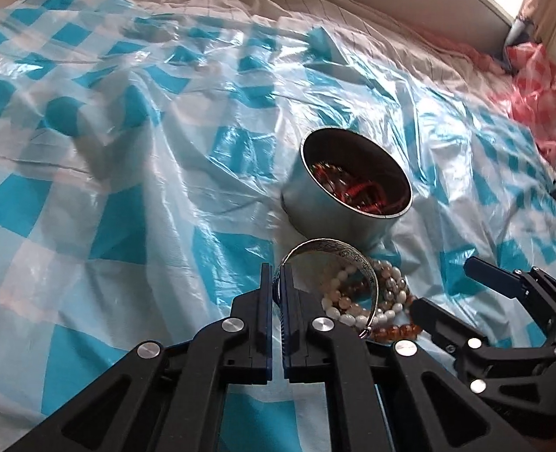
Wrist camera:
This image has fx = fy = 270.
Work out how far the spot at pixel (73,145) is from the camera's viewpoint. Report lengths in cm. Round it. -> About 18 cm
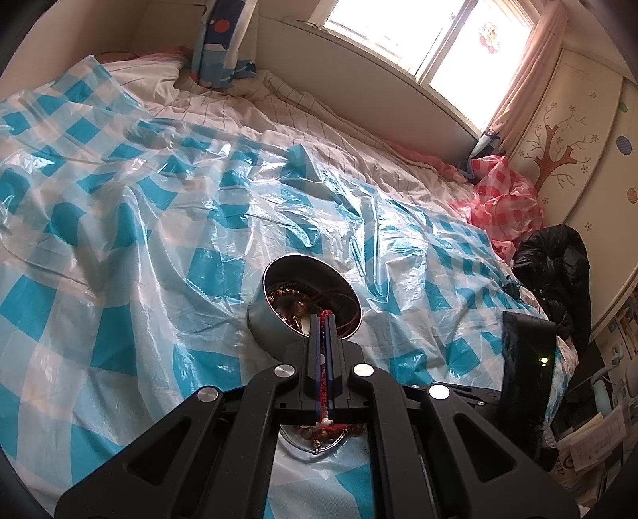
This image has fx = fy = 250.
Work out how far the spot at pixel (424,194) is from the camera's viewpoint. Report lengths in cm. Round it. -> About 85 cm
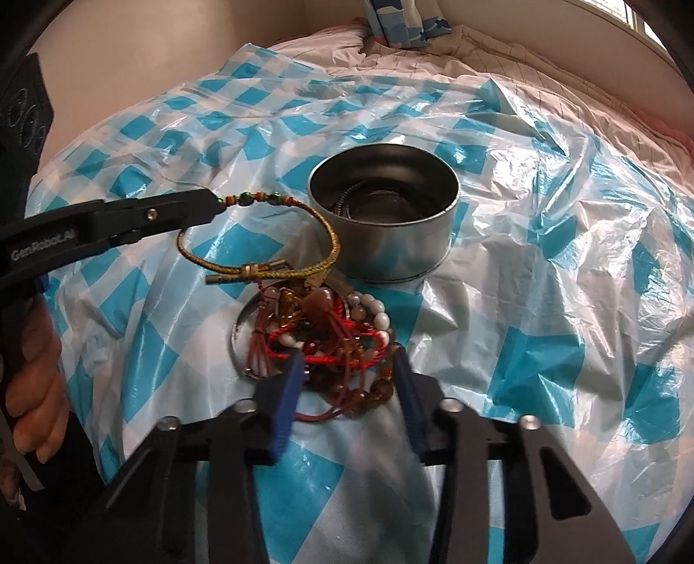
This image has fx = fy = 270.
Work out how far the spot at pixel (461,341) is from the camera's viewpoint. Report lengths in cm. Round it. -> About 13 cm
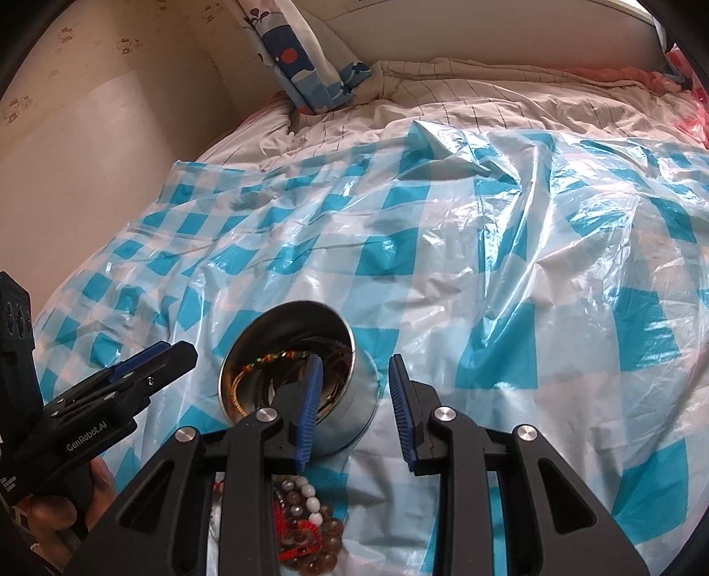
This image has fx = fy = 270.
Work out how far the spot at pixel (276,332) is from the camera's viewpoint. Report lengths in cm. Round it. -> About 19 cm
